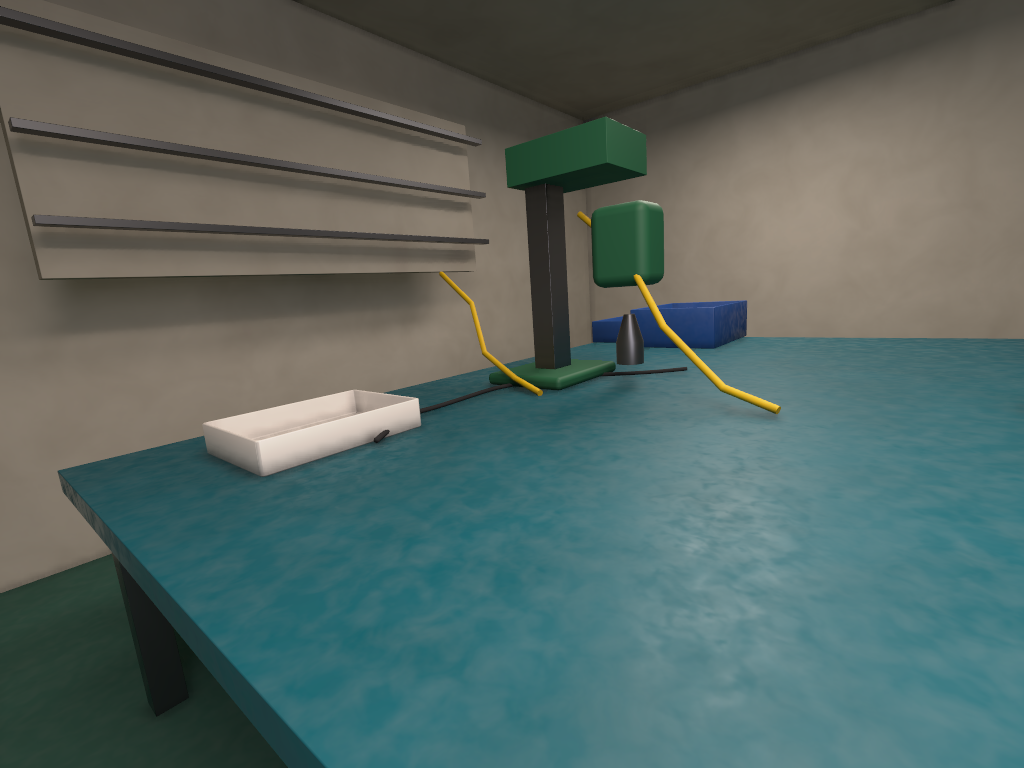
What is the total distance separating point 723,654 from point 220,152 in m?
2.43

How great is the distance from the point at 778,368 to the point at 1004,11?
3.36 m

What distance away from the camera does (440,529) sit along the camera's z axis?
30.83 inches

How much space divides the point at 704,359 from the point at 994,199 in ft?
9.33

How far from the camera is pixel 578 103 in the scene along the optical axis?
4597 millimetres

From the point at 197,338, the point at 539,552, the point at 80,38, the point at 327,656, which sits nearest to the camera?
the point at 327,656

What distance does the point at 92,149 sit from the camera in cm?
181.7

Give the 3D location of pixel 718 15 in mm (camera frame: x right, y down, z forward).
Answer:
(1376, -2455, 3223)

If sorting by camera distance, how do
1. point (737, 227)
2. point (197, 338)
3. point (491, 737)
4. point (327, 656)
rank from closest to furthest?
1. point (491, 737)
2. point (327, 656)
3. point (197, 338)
4. point (737, 227)

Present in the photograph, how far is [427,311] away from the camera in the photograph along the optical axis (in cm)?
366.3

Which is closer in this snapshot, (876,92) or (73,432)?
(73,432)

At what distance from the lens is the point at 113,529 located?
2.846ft

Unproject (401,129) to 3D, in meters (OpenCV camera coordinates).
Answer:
(-0.652, -1.503, 2.857)

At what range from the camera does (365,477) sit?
1038 mm

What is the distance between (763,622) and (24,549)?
2852 mm

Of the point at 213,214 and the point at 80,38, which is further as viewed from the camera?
the point at 213,214

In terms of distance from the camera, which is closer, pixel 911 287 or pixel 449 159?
pixel 449 159

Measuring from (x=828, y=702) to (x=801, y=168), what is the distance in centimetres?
458.1

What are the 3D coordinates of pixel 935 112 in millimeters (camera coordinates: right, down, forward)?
(2972, -1906, 3396)

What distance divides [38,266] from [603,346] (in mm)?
2595

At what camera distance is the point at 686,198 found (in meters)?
4.57

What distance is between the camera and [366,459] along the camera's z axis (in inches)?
45.52

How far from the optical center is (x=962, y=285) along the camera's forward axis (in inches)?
136.70
